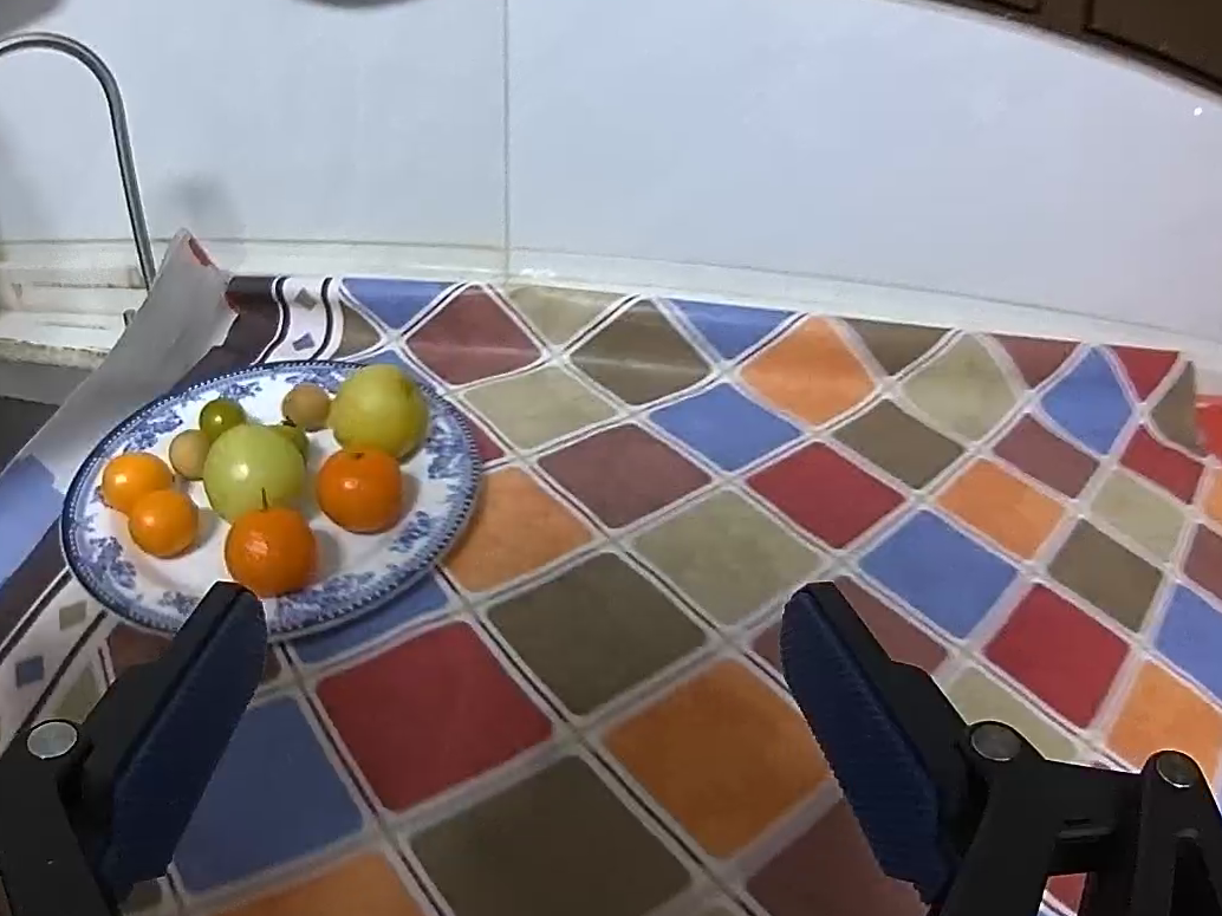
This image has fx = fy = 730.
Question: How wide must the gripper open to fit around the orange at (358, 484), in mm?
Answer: 39 mm

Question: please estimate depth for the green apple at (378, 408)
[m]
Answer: 0.357 m

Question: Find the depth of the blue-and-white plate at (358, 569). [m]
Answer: 0.304 m

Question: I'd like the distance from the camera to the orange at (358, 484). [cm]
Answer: 31.9 cm

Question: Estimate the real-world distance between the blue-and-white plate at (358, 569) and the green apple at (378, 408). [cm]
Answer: 8.6 cm

